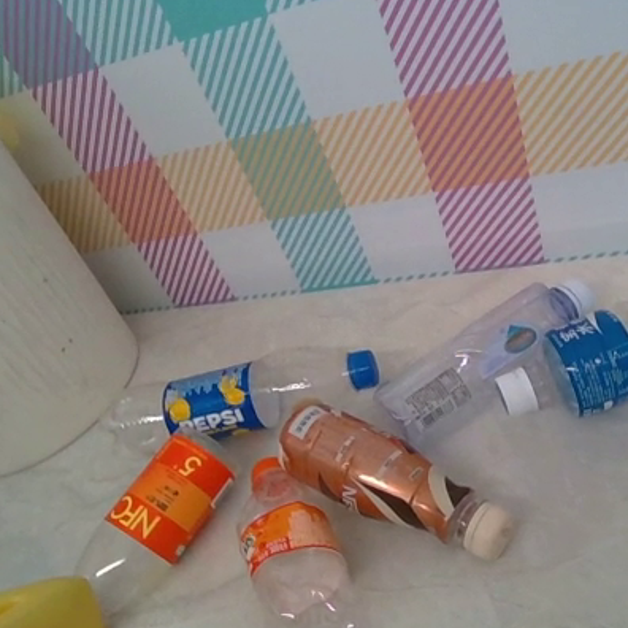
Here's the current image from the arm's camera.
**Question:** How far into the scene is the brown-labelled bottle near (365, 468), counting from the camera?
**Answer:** 39.4 centimeters

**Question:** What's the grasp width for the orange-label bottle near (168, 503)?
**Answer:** 7.5 centimeters

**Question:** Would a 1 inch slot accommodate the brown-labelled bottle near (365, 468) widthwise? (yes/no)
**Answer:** no

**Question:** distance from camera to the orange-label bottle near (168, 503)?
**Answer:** 42.9 centimeters

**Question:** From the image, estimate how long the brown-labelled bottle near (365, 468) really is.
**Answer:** 16.8 centimeters

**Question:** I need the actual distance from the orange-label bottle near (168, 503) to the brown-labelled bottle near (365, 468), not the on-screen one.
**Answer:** 14.5 centimeters

